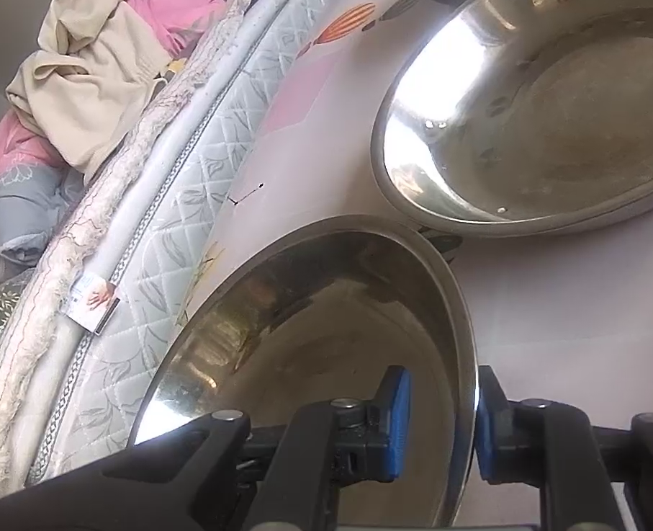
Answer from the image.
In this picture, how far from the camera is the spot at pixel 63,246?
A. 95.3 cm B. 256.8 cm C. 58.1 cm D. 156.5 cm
C. 58.1 cm
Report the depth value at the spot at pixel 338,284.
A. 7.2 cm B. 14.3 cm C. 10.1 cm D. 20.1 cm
D. 20.1 cm
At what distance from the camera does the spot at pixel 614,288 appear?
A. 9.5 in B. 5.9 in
B. 5.9 in
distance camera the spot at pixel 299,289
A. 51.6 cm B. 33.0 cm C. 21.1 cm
C. 21.1 cm
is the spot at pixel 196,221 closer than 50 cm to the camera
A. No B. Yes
A. No
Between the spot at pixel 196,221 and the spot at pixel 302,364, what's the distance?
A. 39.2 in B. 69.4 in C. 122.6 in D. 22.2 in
D. 22.2 in
